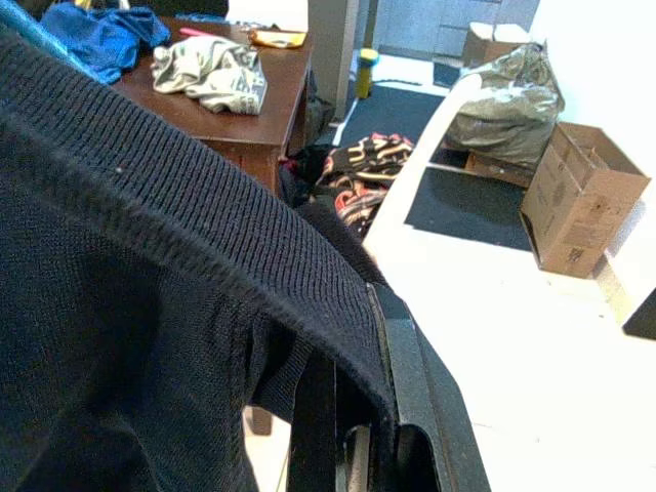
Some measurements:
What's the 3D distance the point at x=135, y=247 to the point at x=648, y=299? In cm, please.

139.4 centimeters

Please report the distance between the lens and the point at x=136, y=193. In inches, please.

2.4 inches

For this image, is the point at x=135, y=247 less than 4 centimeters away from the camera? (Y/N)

N

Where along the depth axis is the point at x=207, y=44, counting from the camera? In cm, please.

66.8 centimeters

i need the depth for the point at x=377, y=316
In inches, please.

3.0 inches

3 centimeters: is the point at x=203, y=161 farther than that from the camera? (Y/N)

Y

